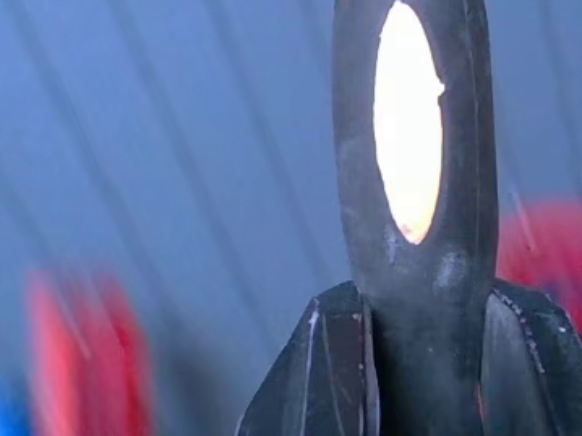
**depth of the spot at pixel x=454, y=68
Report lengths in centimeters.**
8.6

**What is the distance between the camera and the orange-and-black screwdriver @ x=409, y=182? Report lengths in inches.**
3.4

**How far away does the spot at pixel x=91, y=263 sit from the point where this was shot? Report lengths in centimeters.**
22.2

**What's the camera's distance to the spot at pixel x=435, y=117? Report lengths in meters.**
0.086

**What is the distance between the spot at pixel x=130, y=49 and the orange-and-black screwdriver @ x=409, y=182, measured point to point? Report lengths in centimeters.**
15.0

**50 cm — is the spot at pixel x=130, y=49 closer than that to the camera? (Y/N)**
Y

